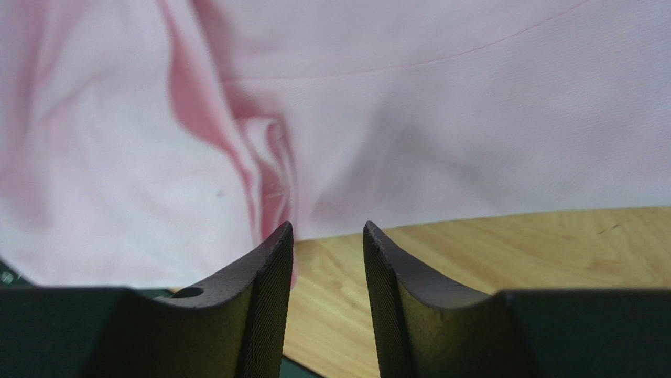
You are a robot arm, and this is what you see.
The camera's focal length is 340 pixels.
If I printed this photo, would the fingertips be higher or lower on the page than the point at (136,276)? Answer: higher
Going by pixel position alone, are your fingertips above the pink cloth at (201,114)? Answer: no
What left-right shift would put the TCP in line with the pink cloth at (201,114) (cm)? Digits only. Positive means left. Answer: 6.4
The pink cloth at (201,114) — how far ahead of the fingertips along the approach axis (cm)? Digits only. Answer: 5.3
